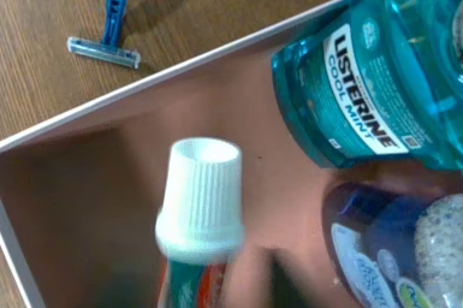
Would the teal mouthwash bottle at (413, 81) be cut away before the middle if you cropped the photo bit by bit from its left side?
No
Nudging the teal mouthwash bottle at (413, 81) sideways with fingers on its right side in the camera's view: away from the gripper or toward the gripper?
Toward the gripper
